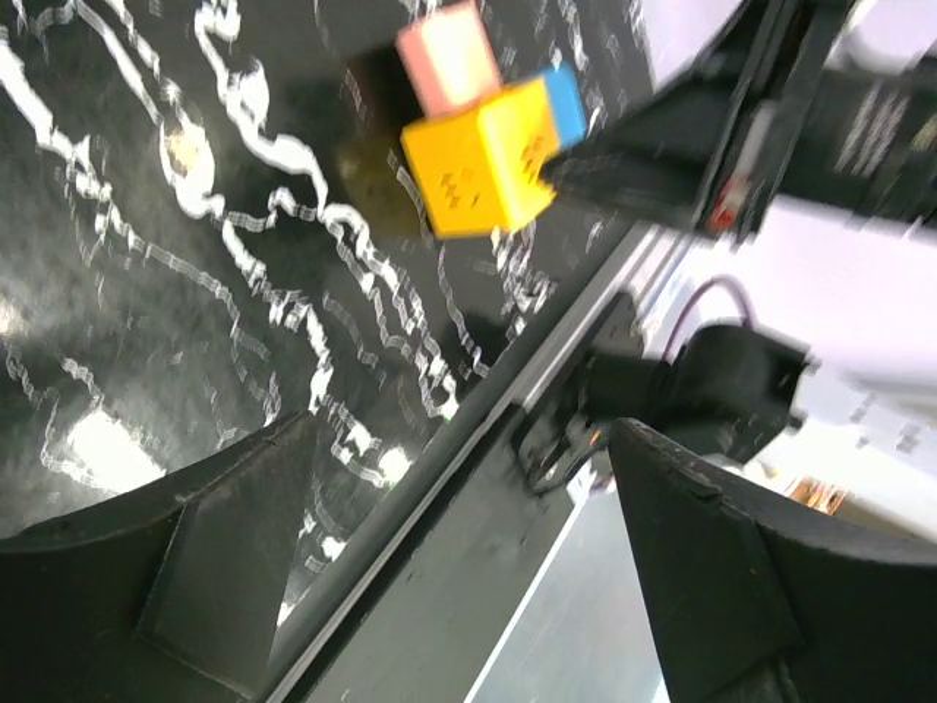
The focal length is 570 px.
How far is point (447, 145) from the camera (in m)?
0.282
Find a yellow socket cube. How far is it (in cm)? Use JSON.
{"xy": [476, 160], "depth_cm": 27.7}
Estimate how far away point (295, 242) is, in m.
0.259
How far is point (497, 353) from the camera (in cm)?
37.8
